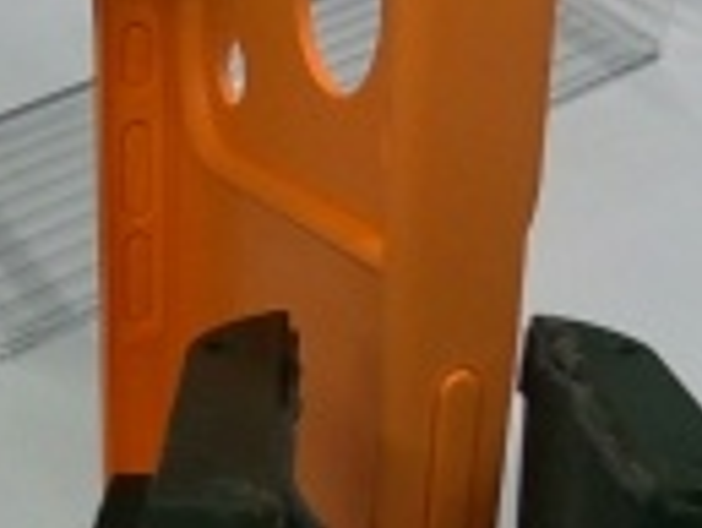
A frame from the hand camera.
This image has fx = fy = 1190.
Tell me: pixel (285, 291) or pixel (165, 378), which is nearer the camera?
pixel (285, 291)
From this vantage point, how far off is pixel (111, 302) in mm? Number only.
151
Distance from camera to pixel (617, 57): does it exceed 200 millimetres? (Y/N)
Y
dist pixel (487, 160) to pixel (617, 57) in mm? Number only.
335
